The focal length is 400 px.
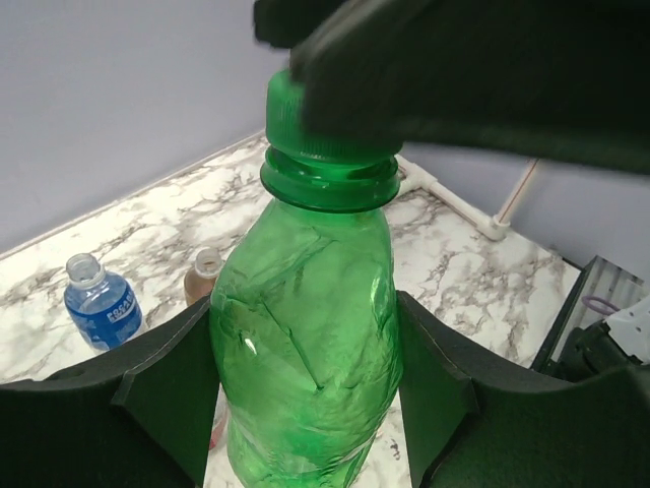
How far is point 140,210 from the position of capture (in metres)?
0.716

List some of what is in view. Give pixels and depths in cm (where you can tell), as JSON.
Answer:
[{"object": "green bottle", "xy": [305, 336], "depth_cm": 9.8}, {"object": "clear bottle", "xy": [102, 310]}]

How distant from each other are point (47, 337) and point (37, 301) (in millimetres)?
67

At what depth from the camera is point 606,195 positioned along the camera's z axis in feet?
2.367

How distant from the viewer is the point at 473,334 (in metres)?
0.639

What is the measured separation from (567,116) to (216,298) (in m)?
0.095

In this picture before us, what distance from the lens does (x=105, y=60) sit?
58.0cm

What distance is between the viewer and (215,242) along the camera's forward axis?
2.268ft

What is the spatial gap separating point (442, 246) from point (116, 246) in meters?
0.580

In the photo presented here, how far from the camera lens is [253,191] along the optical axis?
0.790 metres

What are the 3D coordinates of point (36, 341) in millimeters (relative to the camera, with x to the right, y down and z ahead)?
(-397, 125, 534)

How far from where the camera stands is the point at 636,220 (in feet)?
2.336

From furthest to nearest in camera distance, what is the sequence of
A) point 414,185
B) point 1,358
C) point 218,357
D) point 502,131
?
point 414,185, point 1,358, point 218,357, point 502,131

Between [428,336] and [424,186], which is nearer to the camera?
[428,336]

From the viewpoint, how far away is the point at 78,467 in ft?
0.203

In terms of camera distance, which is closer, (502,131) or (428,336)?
(502,131)

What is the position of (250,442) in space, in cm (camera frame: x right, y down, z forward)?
(-2.4, 6.0, 12.2)

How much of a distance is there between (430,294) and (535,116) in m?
0.642
